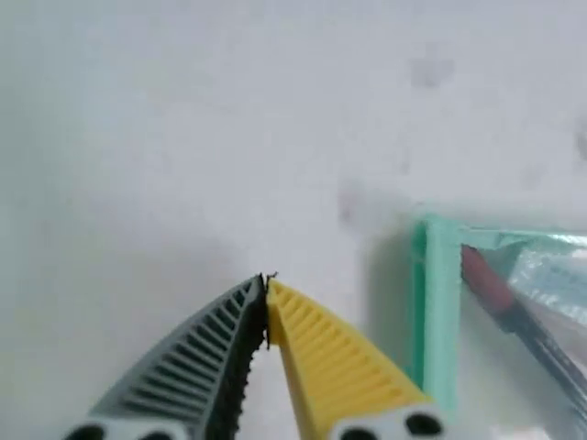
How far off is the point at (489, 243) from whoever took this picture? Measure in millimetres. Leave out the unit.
159
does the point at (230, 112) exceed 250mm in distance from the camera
No.
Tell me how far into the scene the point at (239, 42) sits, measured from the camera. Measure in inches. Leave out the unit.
6.9
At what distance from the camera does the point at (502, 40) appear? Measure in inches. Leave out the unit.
7.0
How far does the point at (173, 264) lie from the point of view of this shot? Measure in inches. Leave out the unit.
6.2
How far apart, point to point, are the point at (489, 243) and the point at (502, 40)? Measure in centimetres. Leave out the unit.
8.8
